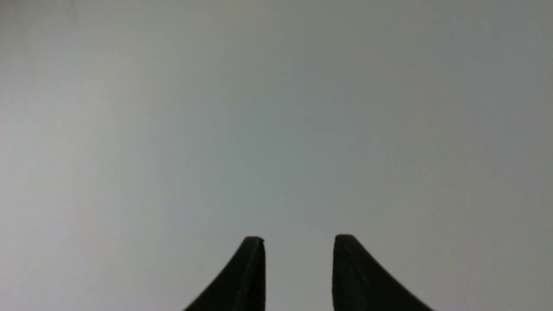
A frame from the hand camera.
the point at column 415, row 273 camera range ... 0.421 metres.
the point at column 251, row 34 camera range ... 0.438 metres.
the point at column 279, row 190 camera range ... 0.438 metres.
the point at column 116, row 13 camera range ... 0.451 metres.
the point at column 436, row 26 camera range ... 0.422 metres.
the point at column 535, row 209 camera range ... 0.412 metres.
